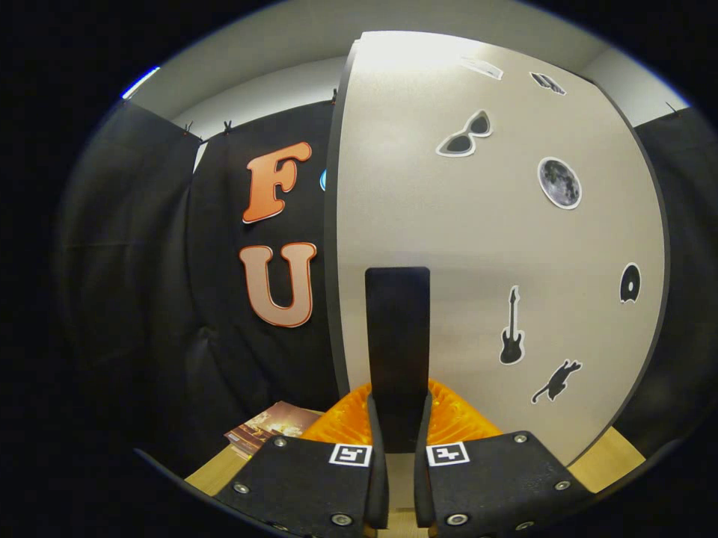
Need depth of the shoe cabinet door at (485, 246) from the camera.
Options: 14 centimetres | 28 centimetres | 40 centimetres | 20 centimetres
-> 14 centimetres
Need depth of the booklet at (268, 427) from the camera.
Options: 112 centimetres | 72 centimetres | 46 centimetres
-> 46 centimetres
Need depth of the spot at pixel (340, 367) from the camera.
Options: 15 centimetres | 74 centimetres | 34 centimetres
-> 15 centimetres
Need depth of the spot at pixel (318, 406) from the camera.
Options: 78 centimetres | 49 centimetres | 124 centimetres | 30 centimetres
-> 78 centimetres
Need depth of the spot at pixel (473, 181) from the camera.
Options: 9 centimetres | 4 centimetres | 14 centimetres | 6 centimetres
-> 14 centimetres
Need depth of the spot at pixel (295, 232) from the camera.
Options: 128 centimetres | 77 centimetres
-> 77 centimetres
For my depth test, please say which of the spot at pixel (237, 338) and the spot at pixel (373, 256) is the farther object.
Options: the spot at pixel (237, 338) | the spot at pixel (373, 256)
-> the spot at pixel (237, 338)
